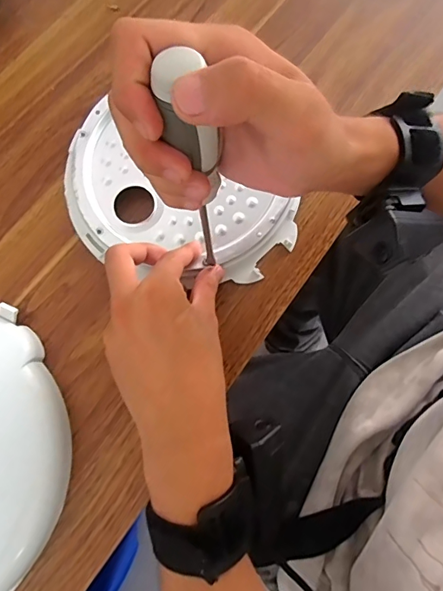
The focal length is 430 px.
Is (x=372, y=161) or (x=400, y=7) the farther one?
(x=400, y=7)

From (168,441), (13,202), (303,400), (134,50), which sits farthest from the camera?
(303,400)

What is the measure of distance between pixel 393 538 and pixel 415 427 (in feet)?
0.447

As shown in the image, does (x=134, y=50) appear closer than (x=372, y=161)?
Yes

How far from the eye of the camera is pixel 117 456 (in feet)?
1.094

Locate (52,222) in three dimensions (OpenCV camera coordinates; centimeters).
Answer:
(-14.3, -6.4, 36.8)

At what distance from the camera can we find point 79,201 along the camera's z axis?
0.348 m

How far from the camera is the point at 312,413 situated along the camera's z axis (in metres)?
0.490

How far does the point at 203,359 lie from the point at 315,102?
164mm

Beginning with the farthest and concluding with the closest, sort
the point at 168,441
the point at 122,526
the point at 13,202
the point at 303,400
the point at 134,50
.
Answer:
1. the point at 303,400
2. the point at 13,202
3. the point at 122,526
4. the point at 168,441
5. the point at 134,50

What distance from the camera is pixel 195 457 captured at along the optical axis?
0.815 ft

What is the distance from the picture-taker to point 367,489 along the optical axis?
0.425m

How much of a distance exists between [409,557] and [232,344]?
172mm

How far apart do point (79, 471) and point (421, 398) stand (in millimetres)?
308

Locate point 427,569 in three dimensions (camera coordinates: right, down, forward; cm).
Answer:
(11.8, 15.3, 26.2)

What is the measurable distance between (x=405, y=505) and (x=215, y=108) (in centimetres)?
28.5

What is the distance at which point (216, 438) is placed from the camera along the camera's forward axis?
254 millimetres

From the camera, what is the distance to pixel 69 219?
0.366 meters

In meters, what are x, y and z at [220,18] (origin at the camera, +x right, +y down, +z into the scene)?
(-0.001, -0.280, 0.404)

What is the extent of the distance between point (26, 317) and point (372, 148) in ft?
0.941

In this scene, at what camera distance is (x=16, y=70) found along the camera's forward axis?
0.393 m

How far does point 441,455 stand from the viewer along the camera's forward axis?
0.303m

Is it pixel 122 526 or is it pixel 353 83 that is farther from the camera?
pixel 353 83
